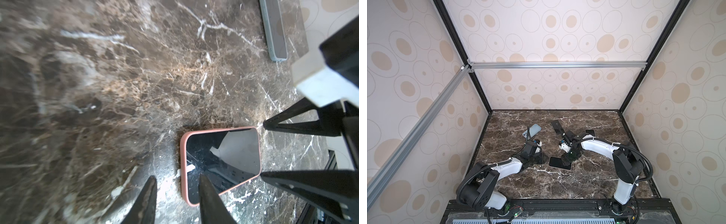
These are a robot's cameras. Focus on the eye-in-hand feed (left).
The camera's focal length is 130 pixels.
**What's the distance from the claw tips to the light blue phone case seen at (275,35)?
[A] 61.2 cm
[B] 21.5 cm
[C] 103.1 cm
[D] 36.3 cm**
D

